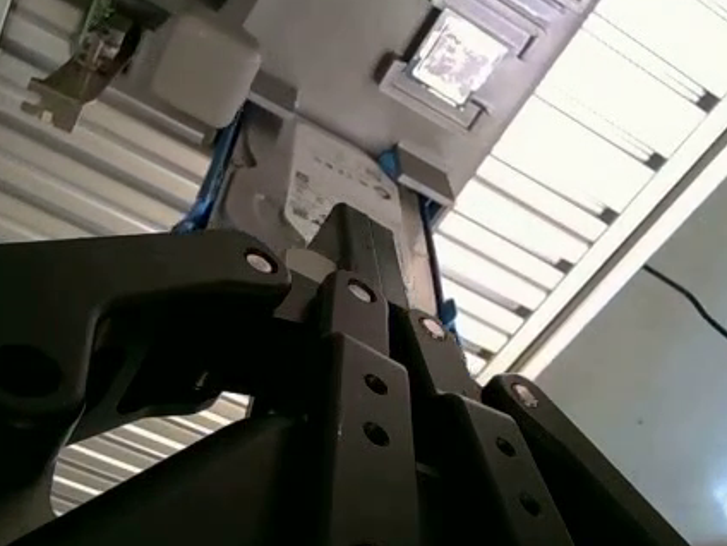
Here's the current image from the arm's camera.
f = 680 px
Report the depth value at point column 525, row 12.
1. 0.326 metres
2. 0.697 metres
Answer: 1. 0.326 metres
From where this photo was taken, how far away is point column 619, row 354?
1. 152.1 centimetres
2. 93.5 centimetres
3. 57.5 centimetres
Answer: 1. 152.1 centimetres
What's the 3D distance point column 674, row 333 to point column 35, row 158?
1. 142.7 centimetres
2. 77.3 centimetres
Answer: 1. 142.7 centimetres
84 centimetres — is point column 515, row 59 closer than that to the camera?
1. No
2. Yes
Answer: 2. Yes
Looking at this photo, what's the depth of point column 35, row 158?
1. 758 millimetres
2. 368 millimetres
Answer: 2. 368 millimetres
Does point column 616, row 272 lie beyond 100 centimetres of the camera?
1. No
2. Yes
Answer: 1. No
